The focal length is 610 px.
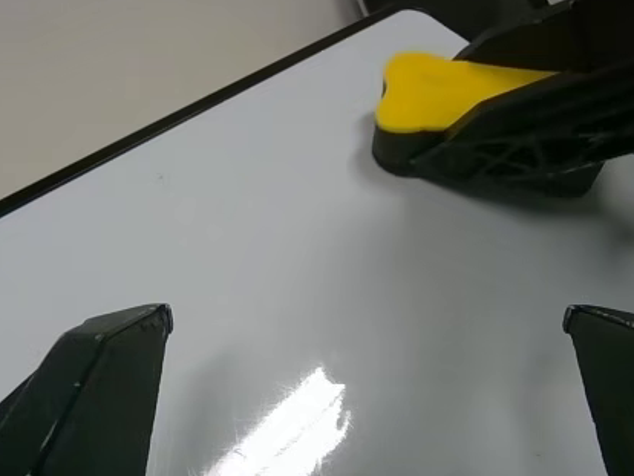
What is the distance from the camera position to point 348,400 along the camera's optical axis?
139mm

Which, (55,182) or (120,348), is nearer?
(120,348)

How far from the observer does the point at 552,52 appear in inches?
7.11

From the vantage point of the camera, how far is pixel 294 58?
0.709 feet

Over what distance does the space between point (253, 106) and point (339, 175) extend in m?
0.037

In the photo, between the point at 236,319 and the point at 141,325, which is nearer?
the point at 141,325

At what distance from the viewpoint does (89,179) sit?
16.7 centimetres

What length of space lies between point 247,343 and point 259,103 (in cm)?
8.8

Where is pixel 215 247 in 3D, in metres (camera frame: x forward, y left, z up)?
(0.162, 0.027, -0.003)

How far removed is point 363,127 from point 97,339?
141 mm

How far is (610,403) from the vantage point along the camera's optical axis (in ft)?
0.295

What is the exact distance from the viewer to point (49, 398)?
66mm

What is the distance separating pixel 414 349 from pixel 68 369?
9.7 cm

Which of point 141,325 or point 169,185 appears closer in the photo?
point 141,325

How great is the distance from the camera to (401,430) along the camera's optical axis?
13.6cm

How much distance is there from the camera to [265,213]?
173 millimetres

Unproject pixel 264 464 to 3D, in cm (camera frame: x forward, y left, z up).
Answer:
(12.7, 1.1, -4.9)

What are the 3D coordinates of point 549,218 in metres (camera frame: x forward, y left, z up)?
(0.187, -0.072, 0.006)

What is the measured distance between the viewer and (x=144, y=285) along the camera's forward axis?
0.149 metres
